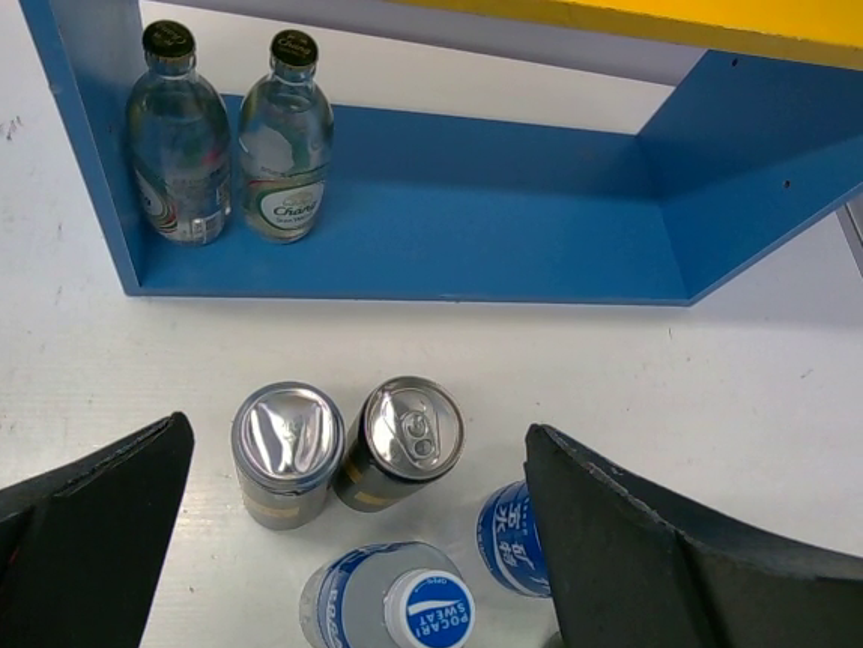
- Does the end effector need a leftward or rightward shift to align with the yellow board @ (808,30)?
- Right.
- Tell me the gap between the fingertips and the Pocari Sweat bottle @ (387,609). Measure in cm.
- 10.7 cm.
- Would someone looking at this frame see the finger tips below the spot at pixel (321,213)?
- Yes.
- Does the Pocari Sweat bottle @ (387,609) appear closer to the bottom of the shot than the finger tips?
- Yes.
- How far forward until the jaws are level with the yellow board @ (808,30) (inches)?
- 9.2 in.
